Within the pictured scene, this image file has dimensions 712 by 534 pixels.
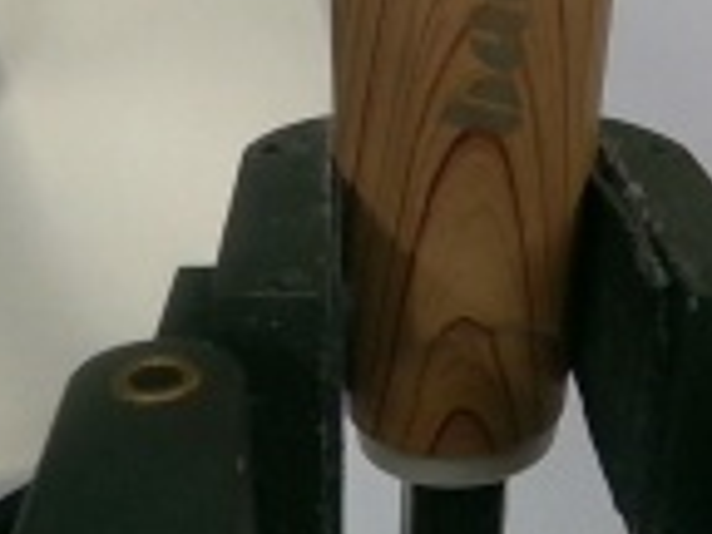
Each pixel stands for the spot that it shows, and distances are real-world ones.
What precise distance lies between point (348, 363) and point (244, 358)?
0.024 m

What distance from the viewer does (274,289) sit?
7.6 cm

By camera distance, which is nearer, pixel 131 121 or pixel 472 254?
pixel 472 254

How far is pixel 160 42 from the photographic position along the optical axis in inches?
10.93

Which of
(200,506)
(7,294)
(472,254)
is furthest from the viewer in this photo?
(7,294)

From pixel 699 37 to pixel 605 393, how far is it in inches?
8.90

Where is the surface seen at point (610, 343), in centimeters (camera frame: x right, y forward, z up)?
(2.1, 8.8, -0.6)

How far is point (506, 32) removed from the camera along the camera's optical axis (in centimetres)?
8.3

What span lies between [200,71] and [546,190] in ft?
0.648

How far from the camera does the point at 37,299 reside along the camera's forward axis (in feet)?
0.820

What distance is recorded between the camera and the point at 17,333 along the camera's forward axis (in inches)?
9.72

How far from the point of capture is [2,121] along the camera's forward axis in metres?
0.269

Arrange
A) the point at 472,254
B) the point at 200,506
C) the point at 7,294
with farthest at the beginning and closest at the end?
the point at 7,294 > the point at 472,254 > the point at 200,506

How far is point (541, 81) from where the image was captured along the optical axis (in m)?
0.085

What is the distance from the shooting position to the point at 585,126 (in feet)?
0.295

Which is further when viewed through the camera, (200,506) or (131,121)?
(131,121)

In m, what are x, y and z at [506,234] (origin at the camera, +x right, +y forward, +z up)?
(0.013, 0.090, 0.003)

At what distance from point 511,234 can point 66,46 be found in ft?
0.704

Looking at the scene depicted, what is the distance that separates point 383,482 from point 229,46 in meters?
0.116

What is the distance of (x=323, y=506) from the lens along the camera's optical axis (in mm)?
80

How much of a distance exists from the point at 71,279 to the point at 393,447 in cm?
16.9

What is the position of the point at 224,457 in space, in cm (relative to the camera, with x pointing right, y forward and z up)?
(-0.8, 6.5, -1.1)

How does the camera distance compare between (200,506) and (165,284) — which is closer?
(200,506)
